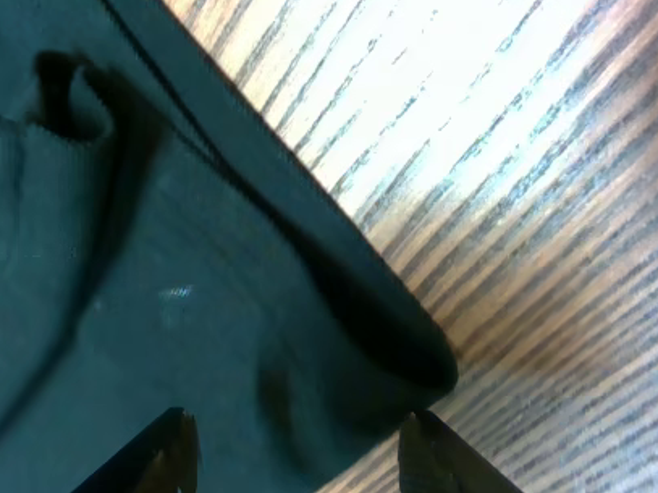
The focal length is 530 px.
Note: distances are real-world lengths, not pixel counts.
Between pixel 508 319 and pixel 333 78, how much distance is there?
5.7cm

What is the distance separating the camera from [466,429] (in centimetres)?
11.2

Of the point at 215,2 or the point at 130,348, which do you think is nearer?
the point at 215,2

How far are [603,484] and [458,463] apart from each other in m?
0.05

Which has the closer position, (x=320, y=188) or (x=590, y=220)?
(x=590, y=220)

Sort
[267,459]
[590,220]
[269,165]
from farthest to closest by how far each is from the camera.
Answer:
[267,459] > [269,165] > [590,220]

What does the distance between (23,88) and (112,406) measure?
3.79 inches

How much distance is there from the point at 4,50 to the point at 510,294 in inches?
5.47

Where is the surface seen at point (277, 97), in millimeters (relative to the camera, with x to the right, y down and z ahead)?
(-11, -31, 108)

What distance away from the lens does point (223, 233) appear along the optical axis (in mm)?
122

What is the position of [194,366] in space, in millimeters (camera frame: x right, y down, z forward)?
(-36, 32, 139)

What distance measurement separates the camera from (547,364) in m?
0.10

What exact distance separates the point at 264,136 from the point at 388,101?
0.03 metres

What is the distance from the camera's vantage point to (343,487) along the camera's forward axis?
13.0 centimetres

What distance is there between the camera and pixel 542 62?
8.8cm

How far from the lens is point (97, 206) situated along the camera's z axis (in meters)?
0.13

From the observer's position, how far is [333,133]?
0.345 feet

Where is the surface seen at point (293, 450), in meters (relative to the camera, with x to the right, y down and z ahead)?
(-0.009, 0.051, 0.132)

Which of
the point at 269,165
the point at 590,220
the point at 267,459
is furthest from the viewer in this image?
the point at 267,459

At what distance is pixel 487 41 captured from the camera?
90 mm

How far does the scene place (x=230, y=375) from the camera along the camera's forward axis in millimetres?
134

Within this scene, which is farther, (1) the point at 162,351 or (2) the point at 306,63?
(1) the point at 162,351
